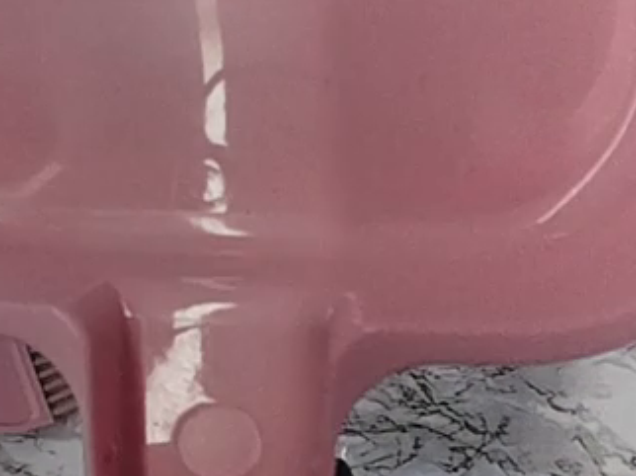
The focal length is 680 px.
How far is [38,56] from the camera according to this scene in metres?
0.094

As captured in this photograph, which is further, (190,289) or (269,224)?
(269,224)

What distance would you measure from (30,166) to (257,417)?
0.179 feet

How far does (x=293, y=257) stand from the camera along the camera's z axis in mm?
98

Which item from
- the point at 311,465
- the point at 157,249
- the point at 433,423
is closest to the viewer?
the point at 311,465

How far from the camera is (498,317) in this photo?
74 mm

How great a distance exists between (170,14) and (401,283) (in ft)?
0.166

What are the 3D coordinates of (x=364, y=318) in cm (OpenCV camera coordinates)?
(0.5, 0.8, 7.0)

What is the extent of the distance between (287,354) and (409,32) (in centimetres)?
5.2

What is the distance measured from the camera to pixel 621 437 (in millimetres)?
307

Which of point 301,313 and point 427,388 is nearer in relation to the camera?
point 301,313

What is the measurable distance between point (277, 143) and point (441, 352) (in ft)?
0.144

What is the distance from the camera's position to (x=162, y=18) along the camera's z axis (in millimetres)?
95

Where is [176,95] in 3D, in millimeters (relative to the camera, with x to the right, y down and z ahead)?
(-21, -21, 97)

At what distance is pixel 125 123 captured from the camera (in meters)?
0.097

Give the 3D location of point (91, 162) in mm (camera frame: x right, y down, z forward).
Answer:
(-34, -11, 98)

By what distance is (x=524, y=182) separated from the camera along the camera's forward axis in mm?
102

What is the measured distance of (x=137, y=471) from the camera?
7.1cm

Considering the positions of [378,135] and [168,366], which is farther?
[378,135]

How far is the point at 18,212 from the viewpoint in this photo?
0.320ft

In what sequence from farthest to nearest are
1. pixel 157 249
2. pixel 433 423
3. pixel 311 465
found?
1. pixel 433 423
2. pixel 157 249
3. pixel 311 465

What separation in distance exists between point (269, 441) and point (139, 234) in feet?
0.136
